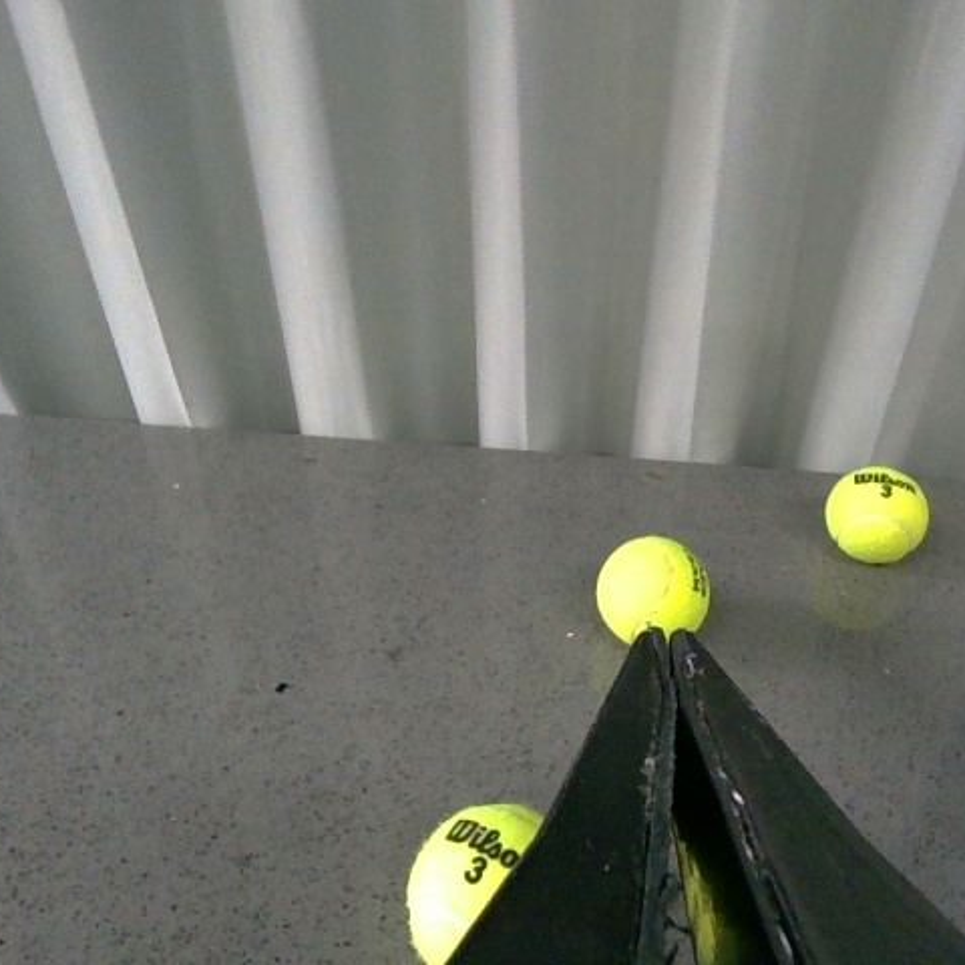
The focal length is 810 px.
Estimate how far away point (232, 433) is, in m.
0.687
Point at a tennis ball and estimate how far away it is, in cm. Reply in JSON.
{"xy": [877, 511], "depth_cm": 54.5}
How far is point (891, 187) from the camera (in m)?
0.560
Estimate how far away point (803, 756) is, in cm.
42.5
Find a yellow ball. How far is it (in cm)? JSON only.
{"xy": [654, 584], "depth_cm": 45.3}
